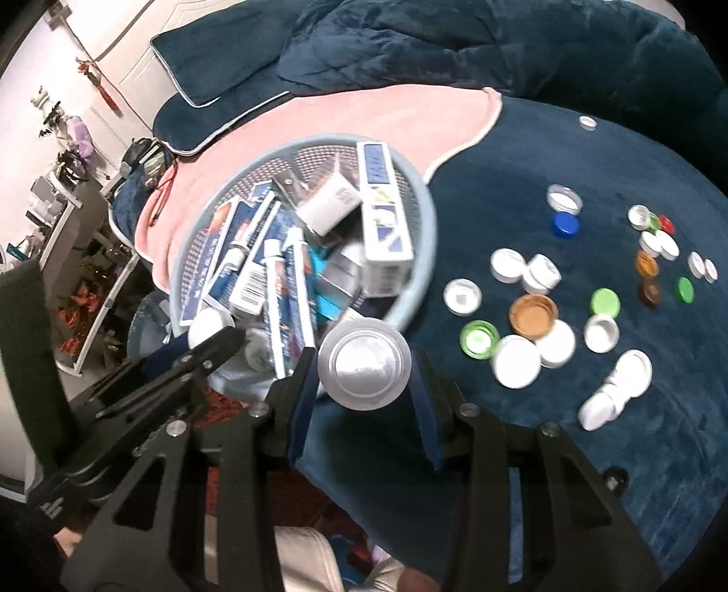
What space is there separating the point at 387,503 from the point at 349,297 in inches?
6.30

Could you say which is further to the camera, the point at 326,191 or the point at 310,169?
the point at 310,169

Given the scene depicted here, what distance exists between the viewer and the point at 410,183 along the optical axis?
18.7cm

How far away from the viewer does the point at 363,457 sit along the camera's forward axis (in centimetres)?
19.5

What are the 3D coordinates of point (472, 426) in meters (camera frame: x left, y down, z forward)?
(-0.031, 0.035, 0.069)

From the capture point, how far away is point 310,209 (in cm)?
15.4

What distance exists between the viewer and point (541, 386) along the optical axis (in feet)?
0.57

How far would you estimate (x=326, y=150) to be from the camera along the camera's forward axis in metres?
0.23

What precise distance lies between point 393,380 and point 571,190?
290mm

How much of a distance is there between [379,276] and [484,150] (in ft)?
0.85

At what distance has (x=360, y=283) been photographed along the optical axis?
0.607ft

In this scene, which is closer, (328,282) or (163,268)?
(328,282)

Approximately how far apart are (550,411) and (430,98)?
455 mm

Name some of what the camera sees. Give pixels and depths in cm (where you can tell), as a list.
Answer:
- blue bed cover (592, 150)
- silvery lid (364, 370): 12.0 cm
- leftover caps (533, 314): 19.2 cm

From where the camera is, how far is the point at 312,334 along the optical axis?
172 mm

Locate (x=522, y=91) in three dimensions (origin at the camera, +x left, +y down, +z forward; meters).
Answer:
(-0.266, -0.350, 0.304)

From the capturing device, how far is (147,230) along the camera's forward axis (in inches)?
16.09

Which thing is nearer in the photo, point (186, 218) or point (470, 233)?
point (470, 233)
